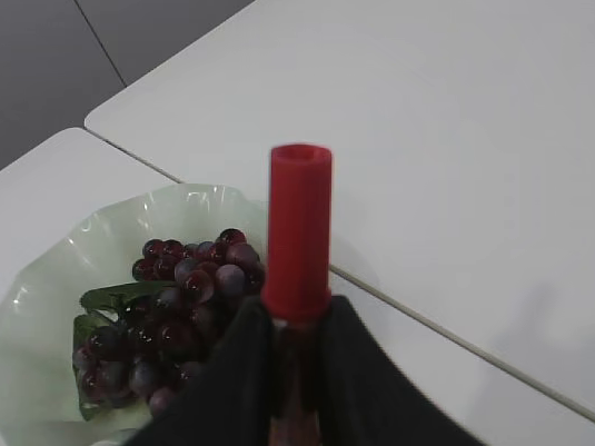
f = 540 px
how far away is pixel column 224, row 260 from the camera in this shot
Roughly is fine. Roughly 0.34 meters.
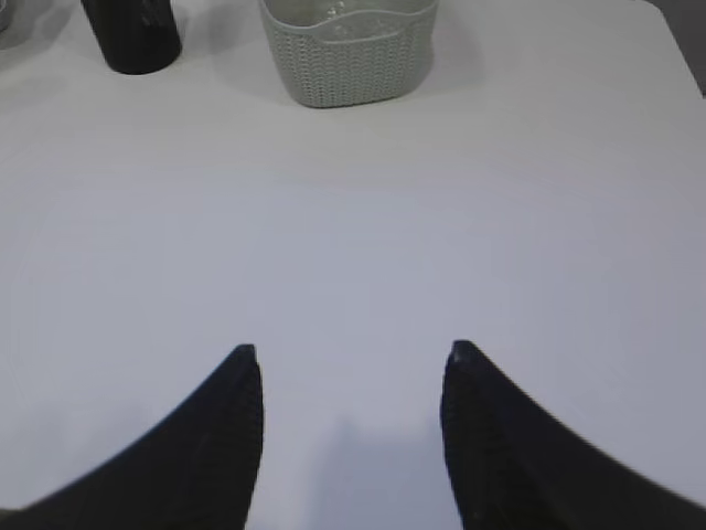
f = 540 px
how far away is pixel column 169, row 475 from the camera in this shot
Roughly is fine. Roughly 0.07 meters.
